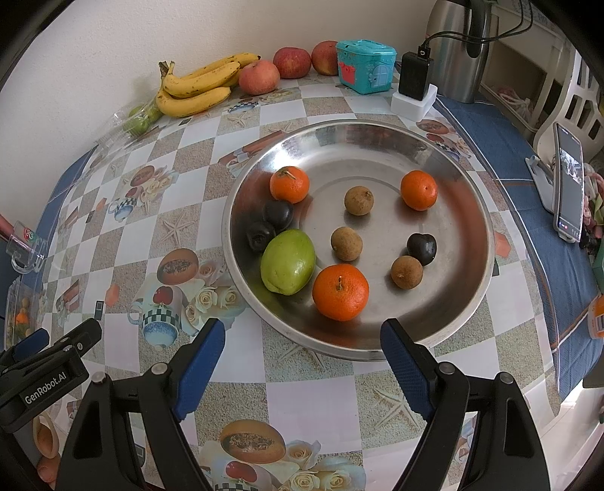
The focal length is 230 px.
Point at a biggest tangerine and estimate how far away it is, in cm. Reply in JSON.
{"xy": [341, 292], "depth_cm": 14.7}
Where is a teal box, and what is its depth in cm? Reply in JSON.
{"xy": [365, 66], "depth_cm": 24.6}
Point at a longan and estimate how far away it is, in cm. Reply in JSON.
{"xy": [407, 272], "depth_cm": 15.7}
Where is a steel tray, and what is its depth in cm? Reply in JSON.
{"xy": [472, 212], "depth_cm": 16.6}
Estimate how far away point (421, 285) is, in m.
0.171
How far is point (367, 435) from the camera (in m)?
0.129
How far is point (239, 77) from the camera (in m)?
0.300
